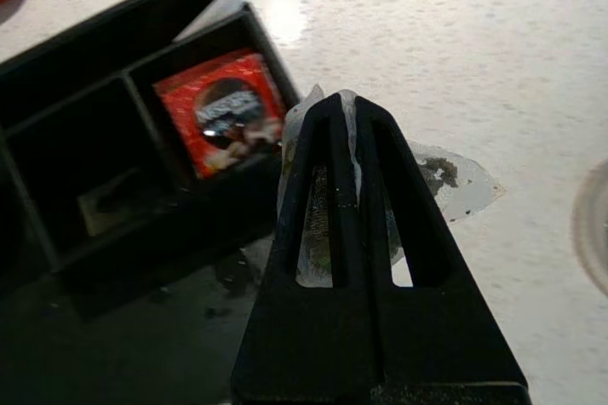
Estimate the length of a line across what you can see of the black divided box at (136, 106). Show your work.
Actual size ~ 16.7 cm
Edges: (92, 17), (211, 256)
Size in pixels = sqrt((211 - 92)**2 + (256 - 17)**2) = 267 px
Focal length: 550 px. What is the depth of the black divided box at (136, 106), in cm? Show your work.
Depth = focal length * actual size / size in pixels = 550 * 16.7 / 267 = 34.4 cm
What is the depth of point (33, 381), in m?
0.337
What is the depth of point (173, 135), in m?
0.342
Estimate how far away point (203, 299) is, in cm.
35.3
